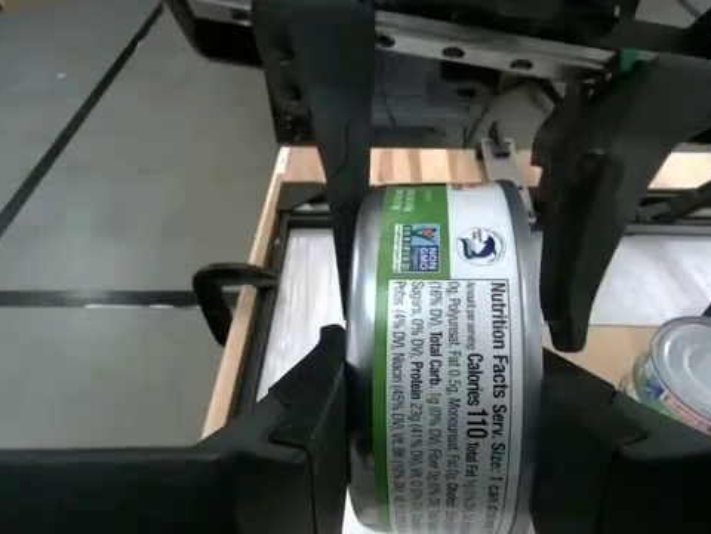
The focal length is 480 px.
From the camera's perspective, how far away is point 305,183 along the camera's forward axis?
0.708 metres

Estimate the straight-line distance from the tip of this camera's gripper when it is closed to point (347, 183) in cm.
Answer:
4.6

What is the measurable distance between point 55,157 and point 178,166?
619 millimetres

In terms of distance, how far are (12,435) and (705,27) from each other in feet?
5.682

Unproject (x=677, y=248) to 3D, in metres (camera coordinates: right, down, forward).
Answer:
(0.433, -0.025, 0.619)

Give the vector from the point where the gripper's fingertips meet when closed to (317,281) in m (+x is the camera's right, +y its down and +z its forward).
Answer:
(-0.062, -0.003, 0.488)

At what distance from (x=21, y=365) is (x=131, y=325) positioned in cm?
33.4

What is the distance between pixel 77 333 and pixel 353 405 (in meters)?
1.803

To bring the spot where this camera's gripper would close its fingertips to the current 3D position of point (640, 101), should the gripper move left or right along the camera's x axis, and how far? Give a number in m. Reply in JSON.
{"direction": "right", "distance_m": 0.056}

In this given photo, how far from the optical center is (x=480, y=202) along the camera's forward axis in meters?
0.096

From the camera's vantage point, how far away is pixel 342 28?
0.354ft

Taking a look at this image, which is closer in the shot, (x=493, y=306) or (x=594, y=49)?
(x=493, y=306)

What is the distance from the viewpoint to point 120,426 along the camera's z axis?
1.381 meters

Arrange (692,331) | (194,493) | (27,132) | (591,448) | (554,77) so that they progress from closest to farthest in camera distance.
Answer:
1. (194,493)
2. (591,448)
3. (554,77)
4. (692,331)
5. (27,132)

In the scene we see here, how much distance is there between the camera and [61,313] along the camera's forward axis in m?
1.683

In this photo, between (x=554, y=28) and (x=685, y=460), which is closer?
(x=685, y=460)

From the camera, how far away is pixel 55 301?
172.2cm

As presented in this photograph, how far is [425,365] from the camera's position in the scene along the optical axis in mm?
81

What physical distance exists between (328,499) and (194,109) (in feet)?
9.343

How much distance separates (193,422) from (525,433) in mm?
1448

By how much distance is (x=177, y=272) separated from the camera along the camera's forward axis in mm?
1808

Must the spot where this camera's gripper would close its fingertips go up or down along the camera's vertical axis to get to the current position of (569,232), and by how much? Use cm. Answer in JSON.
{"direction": "up", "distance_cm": 3.0}

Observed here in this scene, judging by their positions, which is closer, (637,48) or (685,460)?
(685,460)

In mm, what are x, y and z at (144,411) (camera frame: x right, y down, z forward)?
(-611, 419, 1410)

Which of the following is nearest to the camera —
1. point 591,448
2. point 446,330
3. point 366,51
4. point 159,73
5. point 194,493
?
point 194,493

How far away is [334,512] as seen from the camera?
0.076m

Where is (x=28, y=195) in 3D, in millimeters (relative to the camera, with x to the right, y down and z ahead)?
(-1427, -314, 2157)
